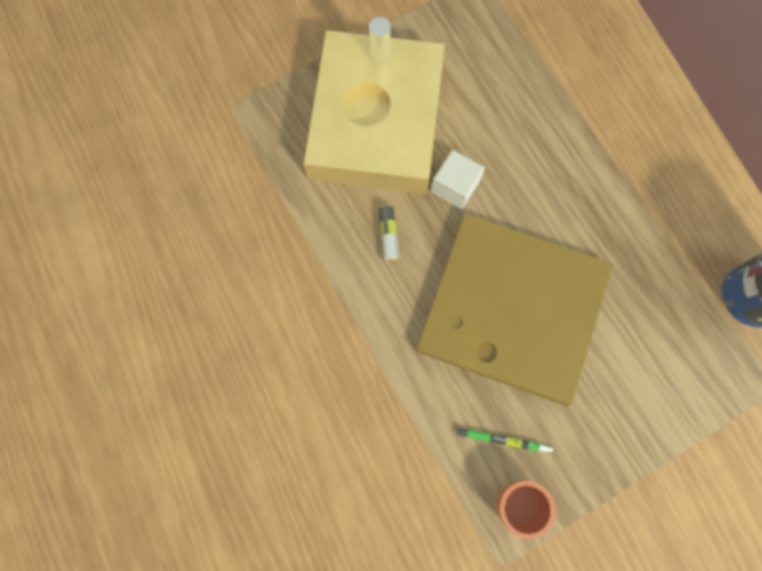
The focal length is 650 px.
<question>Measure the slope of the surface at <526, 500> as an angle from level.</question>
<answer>1 deg</answer>
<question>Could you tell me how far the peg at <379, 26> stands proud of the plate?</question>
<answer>45 mm</answer>
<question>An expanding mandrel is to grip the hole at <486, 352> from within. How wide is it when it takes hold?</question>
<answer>18 mm</answer>
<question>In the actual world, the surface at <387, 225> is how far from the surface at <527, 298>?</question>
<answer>140 mm</answer>
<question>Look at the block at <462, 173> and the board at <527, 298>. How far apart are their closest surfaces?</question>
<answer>8 mm</answer>
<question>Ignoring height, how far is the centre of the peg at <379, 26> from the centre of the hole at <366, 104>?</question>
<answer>50 mm</answer>
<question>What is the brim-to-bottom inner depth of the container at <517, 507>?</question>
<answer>29 mm</answer>
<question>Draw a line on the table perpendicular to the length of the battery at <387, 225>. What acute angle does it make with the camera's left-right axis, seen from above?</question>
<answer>7 deg</answer>
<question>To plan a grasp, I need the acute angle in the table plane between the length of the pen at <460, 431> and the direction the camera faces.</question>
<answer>80 deg</answer>
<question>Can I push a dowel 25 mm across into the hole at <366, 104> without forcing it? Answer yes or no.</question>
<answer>yes</answer>
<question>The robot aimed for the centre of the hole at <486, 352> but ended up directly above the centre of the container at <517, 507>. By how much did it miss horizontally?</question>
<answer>129 mm</answer>
